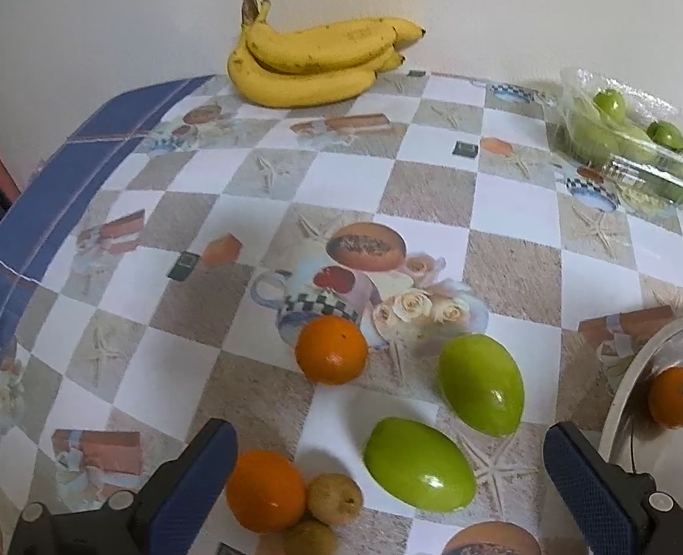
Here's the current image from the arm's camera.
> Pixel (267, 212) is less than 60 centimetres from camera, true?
Yep
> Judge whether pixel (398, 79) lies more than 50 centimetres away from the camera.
Nope
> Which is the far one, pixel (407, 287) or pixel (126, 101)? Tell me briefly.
Pixel (126, 101) is the farther one.
